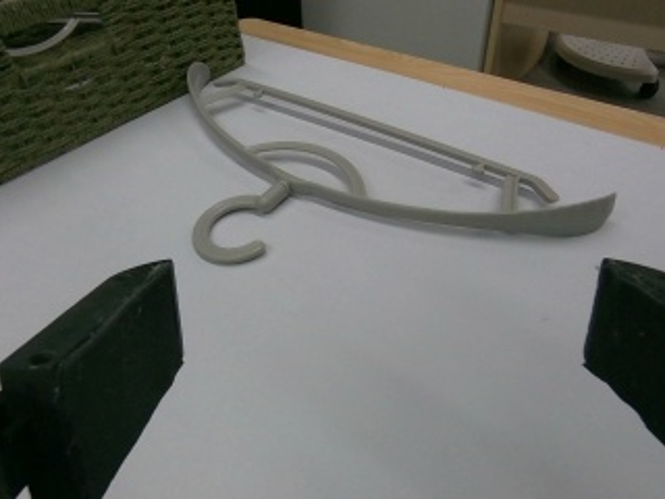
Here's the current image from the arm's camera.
[request] Let me know the depth of the point at (x=570, y=254). Reply in plain English.
[reply] 28.2 centimetres from the camera.
[request] What's the camera depth reading for the basket at pixel (x=59, y=92)? Reply in plain English.
[reply] About 38.6 centimetres from the camera.
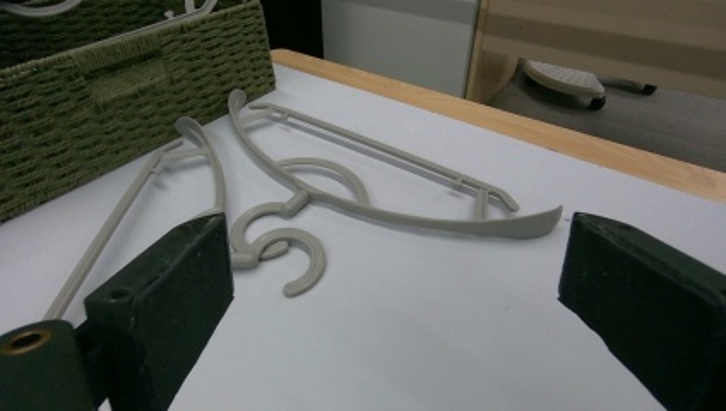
[request] Let me know the depth of the point at (x=511, y=209). Reply in plain English.
[reply] 32.8 centimetres from the camera.
[request] What's the camera depth reading for the point at (x=507, y=72)? Reply in plain English.
[reply] About 177.3 centimetres from the camera.
